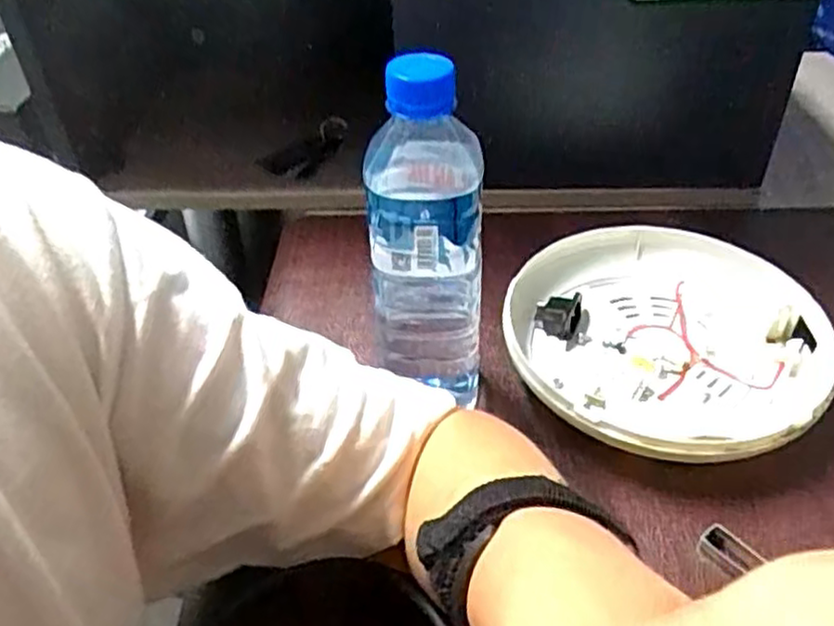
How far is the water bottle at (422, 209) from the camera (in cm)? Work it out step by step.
Opposite edges: (429, 53), (420, 382)
Actual span: about 18.0 cm
Span in pixels = sqrt((429 - 420)^2 + (382 - 53)^2) = 329 px
Focal length: about 720 px
Distance = focal length * actual span / span in pixels = 720 * 18.0 / 329 = 39.4 cm
